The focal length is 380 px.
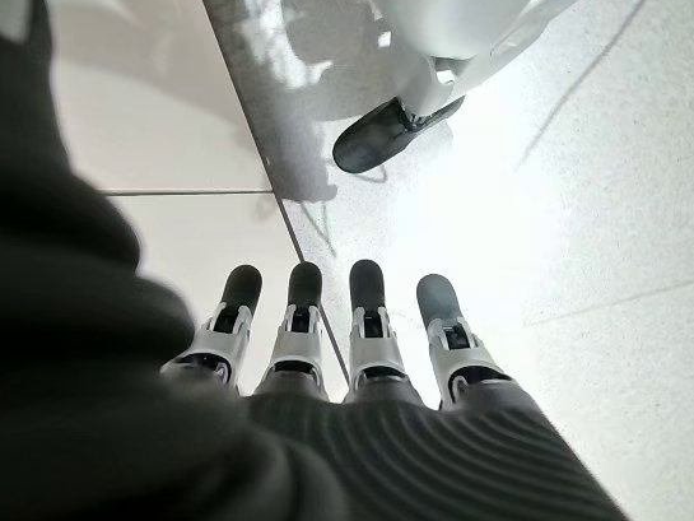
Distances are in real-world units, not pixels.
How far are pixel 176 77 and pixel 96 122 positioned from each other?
146 millimetres

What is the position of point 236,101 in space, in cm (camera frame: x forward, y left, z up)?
(46.0, 13.5, 19.3)

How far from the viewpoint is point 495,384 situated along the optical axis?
86 mm

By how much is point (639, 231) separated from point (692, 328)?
0.478ft

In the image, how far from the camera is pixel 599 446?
55.7 centimetres

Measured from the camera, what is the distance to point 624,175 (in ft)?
1.724

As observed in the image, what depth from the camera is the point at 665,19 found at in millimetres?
497

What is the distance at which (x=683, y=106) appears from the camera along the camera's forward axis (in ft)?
1.665

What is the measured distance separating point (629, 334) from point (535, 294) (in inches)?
5.11

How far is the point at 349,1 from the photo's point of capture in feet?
1.725

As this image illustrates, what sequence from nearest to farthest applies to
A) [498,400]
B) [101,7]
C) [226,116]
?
[498,400], [101,7], [226,116]

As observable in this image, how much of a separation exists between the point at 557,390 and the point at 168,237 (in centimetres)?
55.8

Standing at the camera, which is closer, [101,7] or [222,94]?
[101,7]

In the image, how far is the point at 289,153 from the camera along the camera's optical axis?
1.808ft

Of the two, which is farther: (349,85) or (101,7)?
(349,85)

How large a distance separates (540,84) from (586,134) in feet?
0.277

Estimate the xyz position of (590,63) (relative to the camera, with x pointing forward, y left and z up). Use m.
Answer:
(0.511, -0.292, 0.239)

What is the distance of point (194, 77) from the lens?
1.198 ft

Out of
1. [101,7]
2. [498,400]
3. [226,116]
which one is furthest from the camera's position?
[226,116]

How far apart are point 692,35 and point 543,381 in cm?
46.0

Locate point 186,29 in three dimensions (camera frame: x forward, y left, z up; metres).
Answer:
(0.387, 0.165, 0.236)

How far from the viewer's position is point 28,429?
4.1cm

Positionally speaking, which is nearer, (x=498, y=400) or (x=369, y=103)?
(x=498, y=400)
